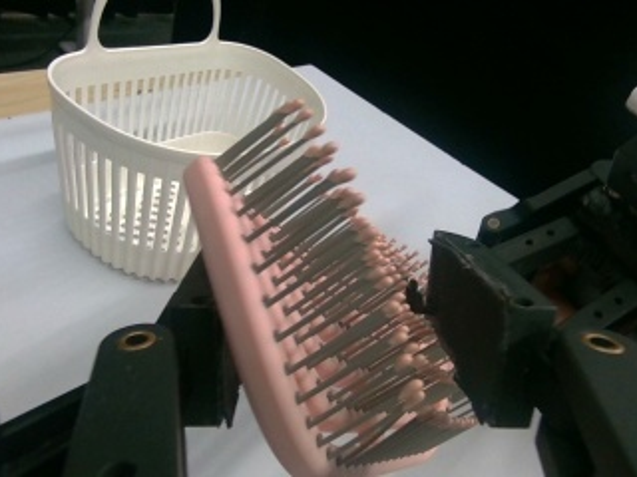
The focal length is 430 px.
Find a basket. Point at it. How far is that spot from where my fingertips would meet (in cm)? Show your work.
Where the fingertips would meet: at (341, 263), depth ≈ 11.2 cm
Basket: at (154, 104), depth ≈ 28.7 cm
Ahead = object depth - fingertip depth = 28.7 - 11.2 = 17.5 cm
Right of the fingertips ≈ -10.8 cm
Down from the fingertips ≈ -9.6 cm
Distance = √(ahead² + right² + down²) = √(17.5² + (-10.8)² + (-9.6)²) = 22.7 cm
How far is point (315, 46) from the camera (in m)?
1.468
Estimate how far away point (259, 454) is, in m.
0.210
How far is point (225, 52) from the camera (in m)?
0.300
